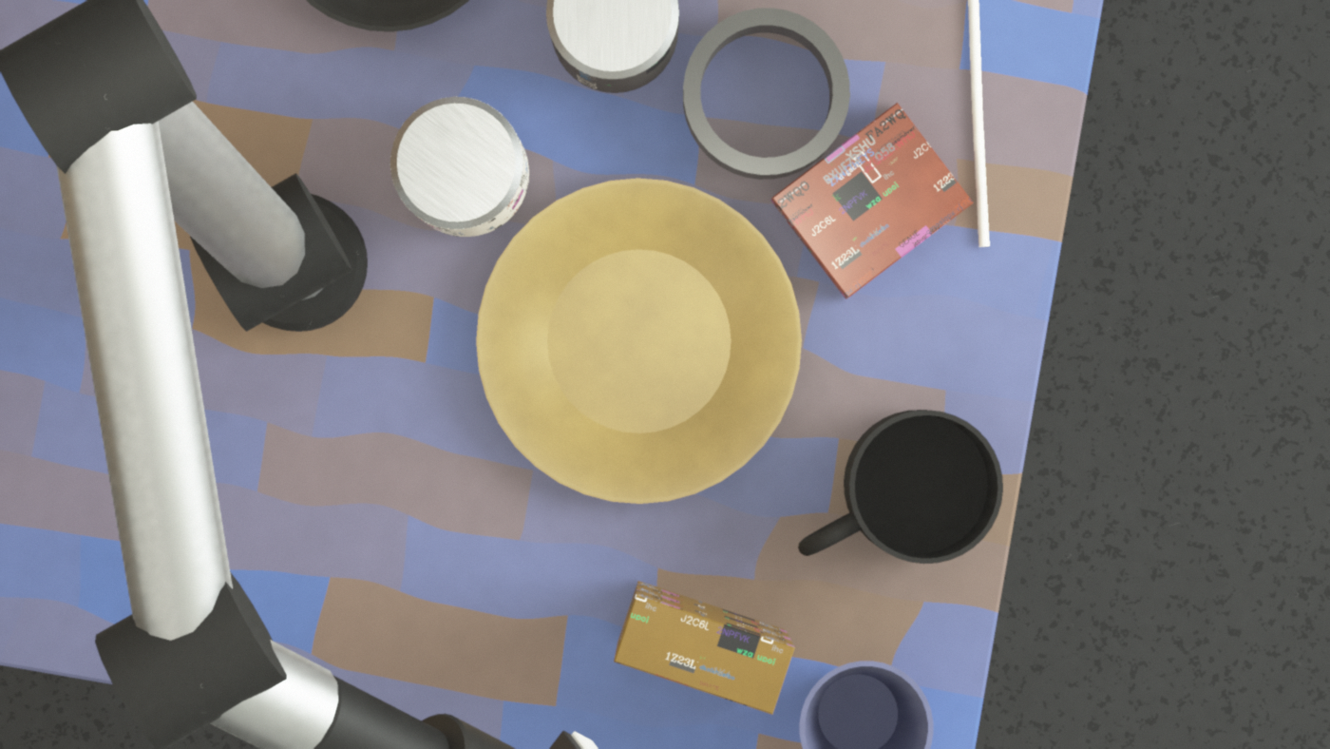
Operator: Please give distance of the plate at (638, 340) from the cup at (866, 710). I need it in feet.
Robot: Measured point to point, the plate at (638, 340) and the cup at (866, 710) are 0.8 ft apart.
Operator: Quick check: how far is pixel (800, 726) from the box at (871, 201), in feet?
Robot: Straight-line distance, pixel (800, 726) to the box at (871, 201): 1.0 ft.
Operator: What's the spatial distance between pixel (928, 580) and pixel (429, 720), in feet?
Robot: The distance separating pixel (928, 580) and pixel (429, 720) is roughly 1.6 ft.
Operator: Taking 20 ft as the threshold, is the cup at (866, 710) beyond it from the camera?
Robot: No
